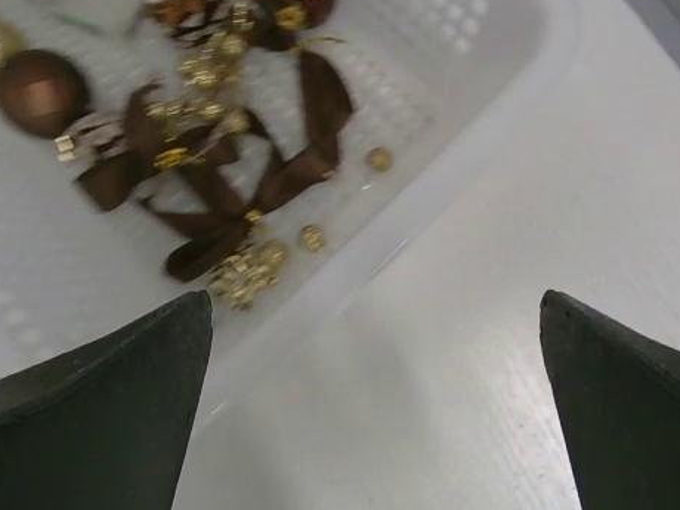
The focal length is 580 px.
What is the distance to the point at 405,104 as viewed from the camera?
1.060ft

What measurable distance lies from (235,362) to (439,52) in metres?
0.211

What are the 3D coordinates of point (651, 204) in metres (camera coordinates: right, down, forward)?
(0.170, -0.027, 0.303)

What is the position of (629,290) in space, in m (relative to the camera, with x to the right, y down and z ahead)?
(0.153, 0.019, 0.297)

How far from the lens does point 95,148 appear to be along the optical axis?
31.2 centimetres

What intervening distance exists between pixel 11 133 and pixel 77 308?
4.64 inches

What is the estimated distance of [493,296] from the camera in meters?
0.304

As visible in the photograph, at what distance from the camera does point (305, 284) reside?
21.8cm

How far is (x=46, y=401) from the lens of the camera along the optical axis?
3.33 inches

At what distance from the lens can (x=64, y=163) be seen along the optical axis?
34.7 centimetres

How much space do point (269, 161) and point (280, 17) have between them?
8.3 cm

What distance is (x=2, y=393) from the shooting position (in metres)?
0.088

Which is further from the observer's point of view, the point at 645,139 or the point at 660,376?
the point at 645,139

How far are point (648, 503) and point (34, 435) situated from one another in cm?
9.0

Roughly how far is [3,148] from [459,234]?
0.896ft

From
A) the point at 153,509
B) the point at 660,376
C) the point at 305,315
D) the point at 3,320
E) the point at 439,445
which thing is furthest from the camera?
the point at 439,445

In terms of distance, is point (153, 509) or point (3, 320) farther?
point (3, 320)

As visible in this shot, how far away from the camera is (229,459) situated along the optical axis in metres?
0.305

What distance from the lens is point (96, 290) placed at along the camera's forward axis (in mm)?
329

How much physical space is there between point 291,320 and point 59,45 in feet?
0.858

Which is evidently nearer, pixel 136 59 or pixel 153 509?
pixel 153 509

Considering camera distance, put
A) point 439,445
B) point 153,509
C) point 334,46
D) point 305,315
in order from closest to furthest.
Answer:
1. point 153,509
2. point 305,315
3. point 439,445
4. point 334,46

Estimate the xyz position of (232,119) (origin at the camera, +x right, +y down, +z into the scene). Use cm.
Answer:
(-5.8, -7.4, 31.7)
